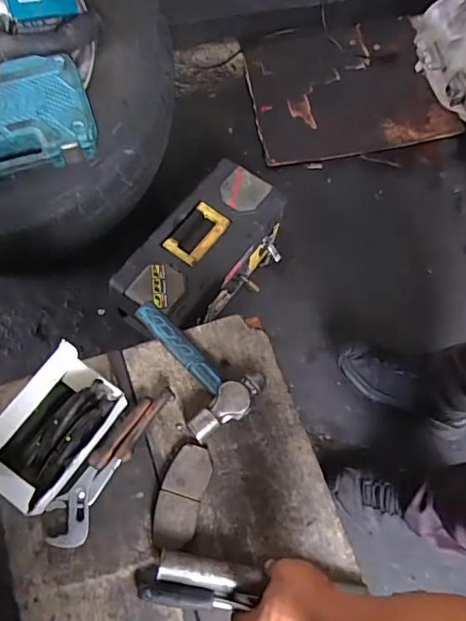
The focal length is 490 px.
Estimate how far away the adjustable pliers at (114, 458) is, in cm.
61.9
